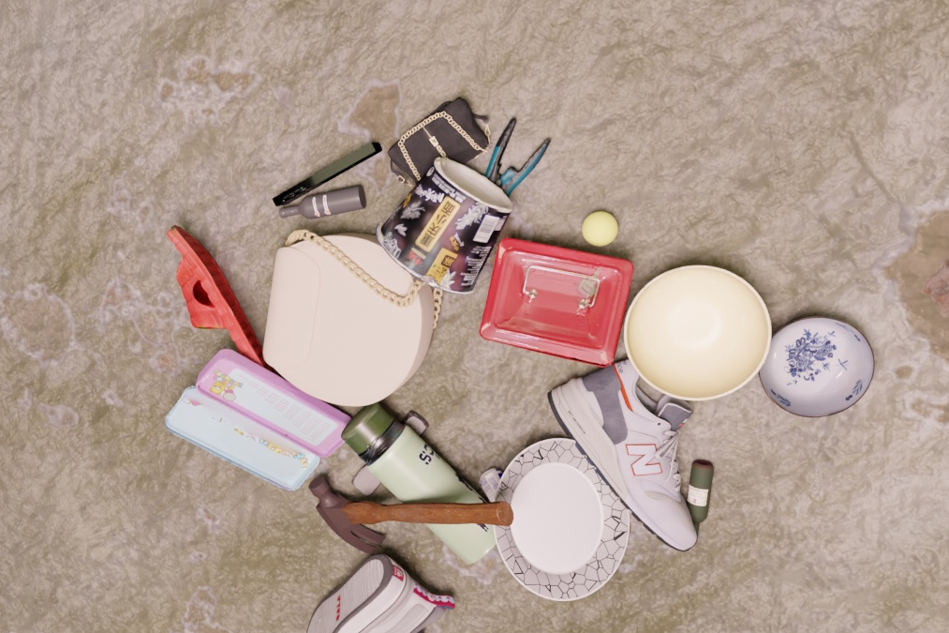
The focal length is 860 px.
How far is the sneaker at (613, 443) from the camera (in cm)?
100.1
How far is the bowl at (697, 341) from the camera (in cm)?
96.9
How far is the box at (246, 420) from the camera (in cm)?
112.4
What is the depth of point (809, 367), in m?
0.931
